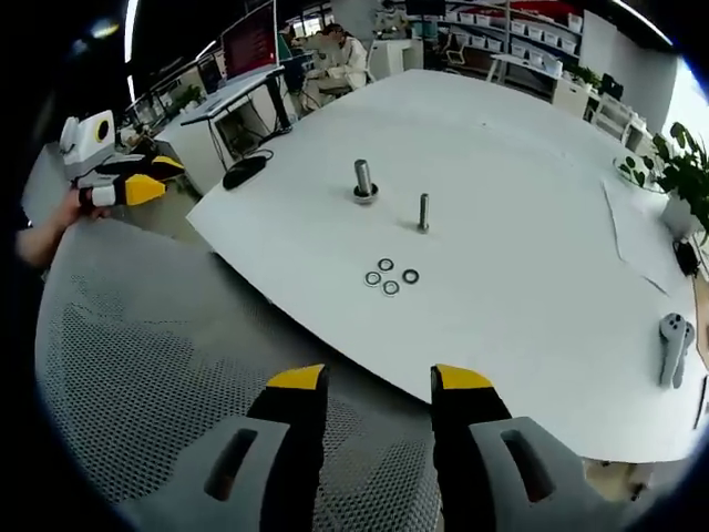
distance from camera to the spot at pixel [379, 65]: 257.4 centimetres
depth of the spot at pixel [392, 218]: 31.7 centimetres
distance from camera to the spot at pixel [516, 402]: 17.3 centimetres
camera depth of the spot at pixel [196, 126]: 121.0 centimetres
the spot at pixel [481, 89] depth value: 64.4 centimetres
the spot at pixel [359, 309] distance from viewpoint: 25.4 centimetres
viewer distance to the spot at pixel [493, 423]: 5.3 centimetres
